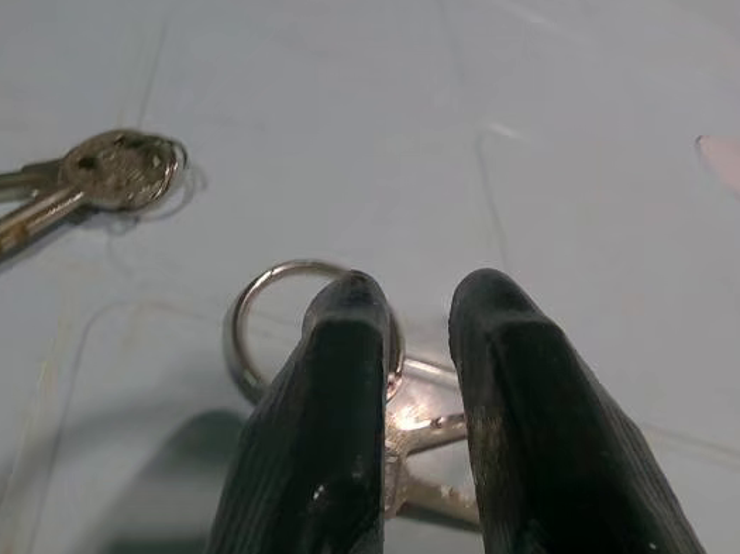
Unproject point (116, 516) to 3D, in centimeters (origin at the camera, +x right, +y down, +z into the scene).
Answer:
(-4.4, 4.2, 10.1)

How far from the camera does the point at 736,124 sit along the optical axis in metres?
0.300

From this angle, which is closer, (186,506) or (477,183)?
(186,506)

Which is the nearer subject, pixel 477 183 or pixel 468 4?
pixel 477 183

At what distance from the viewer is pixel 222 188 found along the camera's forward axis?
5.67 inches

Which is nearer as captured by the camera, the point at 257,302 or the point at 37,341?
the point at 37,341

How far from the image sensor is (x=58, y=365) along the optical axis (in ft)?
0.364

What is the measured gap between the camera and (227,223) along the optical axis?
0.462ft

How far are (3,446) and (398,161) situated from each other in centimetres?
12.2

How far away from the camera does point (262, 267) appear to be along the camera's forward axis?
0.138 m

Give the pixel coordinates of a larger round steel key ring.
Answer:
(250,320)

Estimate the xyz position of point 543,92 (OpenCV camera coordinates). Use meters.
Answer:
(0.072, -0.076, 0.234)

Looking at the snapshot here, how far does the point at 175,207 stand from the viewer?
0.140m

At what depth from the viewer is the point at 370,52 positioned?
7.94 inches

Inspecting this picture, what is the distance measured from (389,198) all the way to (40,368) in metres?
0.096

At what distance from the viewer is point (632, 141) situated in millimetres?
240

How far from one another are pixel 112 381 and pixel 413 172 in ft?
0.337

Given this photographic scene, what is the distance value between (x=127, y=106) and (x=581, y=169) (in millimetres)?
155
